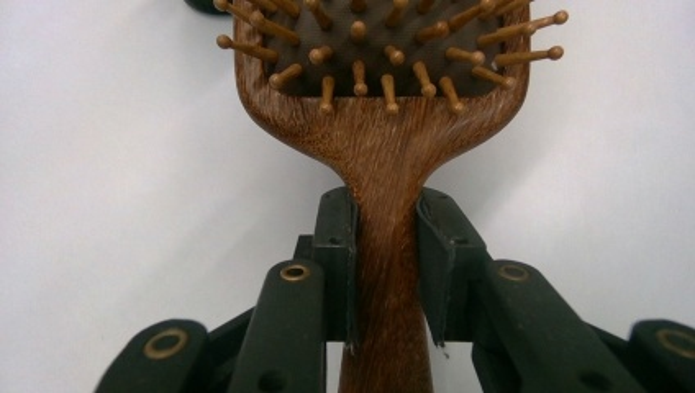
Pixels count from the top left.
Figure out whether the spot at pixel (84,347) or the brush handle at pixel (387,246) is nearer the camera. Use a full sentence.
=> Comparing the brush handle at pixel (387,246) with the spot at pixel (84,347), the nearer to the camera is the brush handle at pixel (387,246).
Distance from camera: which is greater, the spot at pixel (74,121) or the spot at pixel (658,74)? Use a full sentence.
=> Comparing the spot at pixel (74,121) with the spot at pixel (658,74), the object at greater depth is the spot at pixel (74,121).
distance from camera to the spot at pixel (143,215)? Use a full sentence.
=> The spot at pixel (143,215) has a depth from the camera of 6.5 inches.
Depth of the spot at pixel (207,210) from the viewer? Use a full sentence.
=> Looking through the camera, the spot at pixel (207,210) is about 6.4 inches away.
